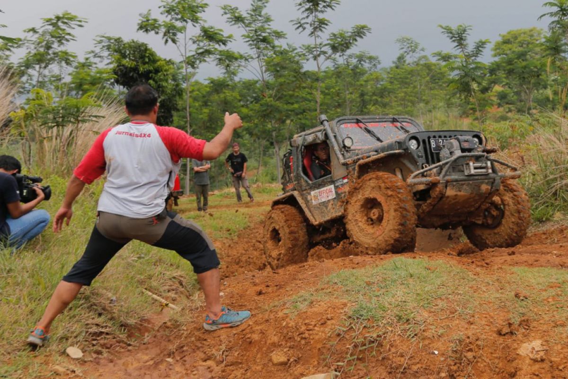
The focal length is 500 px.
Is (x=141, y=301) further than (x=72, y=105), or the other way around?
(x=72, y=105)

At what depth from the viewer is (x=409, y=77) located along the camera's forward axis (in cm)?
3095

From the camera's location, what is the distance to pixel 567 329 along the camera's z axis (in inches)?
110

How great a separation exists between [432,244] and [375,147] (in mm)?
1769

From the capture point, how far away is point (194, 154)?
3156mm

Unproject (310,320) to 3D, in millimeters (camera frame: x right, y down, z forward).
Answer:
(180, 895, 3400)

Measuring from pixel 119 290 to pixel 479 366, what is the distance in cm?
291

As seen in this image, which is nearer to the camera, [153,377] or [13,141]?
[153,377]

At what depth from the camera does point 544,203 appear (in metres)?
7.60

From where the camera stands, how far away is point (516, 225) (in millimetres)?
5949

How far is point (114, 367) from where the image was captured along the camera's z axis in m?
3.37

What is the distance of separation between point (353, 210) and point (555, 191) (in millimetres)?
3713

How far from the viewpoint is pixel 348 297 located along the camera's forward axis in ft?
12.0

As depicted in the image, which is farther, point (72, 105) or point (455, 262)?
point (72, 105)

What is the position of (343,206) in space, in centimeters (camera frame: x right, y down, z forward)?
(75, 22, 623)

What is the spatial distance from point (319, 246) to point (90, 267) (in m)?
4.38

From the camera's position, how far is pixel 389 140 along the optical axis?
6.44m

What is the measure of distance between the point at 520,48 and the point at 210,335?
24837 millimetres

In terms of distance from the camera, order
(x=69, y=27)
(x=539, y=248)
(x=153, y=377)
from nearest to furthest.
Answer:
1. (x=153, y=377)
2. (x=539, y=248)
3. (x=69, y=27)

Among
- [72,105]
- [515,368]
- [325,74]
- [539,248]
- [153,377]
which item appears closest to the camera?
[515,368]

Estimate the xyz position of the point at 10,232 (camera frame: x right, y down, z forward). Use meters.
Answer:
(-2.46, 0.39, 4.45)

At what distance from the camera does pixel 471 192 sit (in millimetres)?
5410

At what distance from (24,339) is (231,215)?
27.1 ft
